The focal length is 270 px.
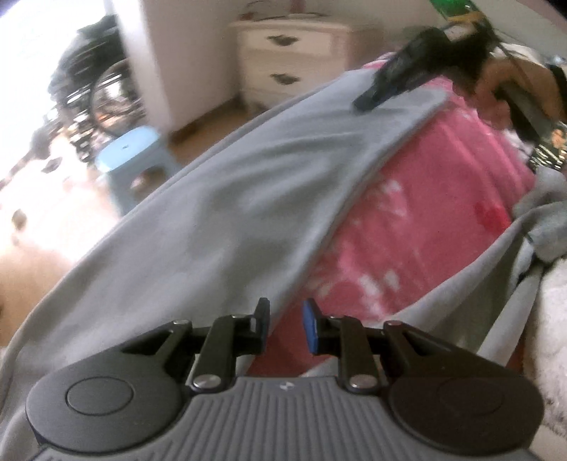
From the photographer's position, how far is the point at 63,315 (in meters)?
0.170

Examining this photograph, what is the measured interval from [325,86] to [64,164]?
5.632 feet

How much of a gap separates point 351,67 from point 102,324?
104.7 centimetres

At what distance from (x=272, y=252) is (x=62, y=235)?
1.246m

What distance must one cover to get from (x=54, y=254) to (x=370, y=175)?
1264mm

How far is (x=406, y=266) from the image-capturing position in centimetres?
20.2

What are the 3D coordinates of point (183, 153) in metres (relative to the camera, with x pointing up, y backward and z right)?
(0.416, -1.130, -0.466)

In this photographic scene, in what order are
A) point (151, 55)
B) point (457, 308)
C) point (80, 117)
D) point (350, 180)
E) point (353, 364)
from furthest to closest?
1. point (80, 117)
2. point (151, 55)
3. point (350, 180)
4. point (457, 308)
5. point (353, 364)

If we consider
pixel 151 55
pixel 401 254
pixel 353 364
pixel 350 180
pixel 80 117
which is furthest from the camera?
pixel 80 117

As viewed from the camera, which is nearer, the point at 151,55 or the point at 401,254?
the point at 401,254

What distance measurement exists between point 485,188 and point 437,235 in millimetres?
138

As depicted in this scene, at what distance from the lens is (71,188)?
1121mm

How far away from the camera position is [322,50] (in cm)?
79.4

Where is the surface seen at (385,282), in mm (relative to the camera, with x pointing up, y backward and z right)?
(-29, -189, 76)

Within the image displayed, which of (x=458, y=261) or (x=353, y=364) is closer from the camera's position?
(x=353, y=364)

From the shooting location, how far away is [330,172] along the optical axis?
0.258 meters

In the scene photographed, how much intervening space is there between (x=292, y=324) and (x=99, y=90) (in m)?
1.577

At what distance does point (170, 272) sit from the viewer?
0.191 m

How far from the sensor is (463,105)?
0.418 m

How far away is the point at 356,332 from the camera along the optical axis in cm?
8.8

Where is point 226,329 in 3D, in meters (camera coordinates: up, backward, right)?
(-0.030, -0.089, -0.020)

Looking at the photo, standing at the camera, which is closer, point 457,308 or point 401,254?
point 457,308

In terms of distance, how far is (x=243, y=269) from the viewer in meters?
0.186
